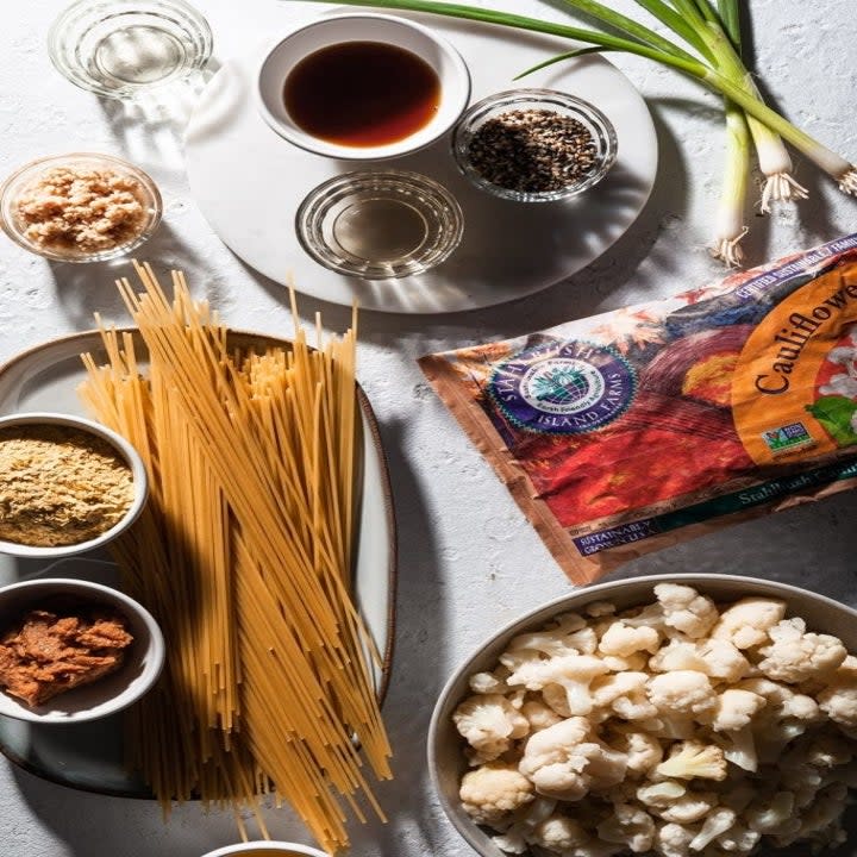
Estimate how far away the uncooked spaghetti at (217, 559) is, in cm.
75.3
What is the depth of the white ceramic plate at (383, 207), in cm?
80.1
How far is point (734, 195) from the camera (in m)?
0.81
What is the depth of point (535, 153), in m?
0.80
